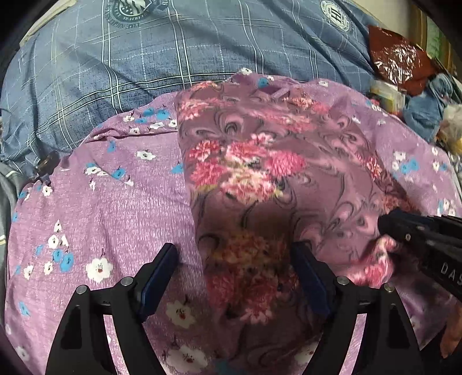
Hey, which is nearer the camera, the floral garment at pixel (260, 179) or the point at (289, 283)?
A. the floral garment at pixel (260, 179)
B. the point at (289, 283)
B

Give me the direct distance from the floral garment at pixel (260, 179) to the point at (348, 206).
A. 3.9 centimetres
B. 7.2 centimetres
B

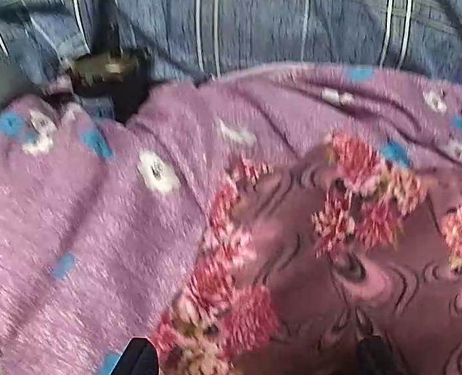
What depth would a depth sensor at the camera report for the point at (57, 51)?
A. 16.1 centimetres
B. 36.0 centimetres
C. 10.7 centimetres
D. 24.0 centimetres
B

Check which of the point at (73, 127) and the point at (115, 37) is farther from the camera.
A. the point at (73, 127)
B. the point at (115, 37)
B

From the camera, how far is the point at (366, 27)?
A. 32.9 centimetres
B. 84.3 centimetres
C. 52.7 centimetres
A

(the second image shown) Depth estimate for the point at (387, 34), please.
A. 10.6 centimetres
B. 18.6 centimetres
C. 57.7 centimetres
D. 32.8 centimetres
D

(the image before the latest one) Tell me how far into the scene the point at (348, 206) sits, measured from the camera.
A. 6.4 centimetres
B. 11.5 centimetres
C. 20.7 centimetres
B

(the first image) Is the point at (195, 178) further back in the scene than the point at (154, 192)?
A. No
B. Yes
A

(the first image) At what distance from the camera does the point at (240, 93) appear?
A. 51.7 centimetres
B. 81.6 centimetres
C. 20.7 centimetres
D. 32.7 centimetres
C

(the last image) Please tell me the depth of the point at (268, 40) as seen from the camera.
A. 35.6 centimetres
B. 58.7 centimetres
A

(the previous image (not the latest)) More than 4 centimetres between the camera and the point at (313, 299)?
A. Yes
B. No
A

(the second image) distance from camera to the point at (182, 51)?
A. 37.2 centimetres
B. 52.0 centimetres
A

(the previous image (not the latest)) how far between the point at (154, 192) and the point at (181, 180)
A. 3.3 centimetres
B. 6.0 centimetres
A

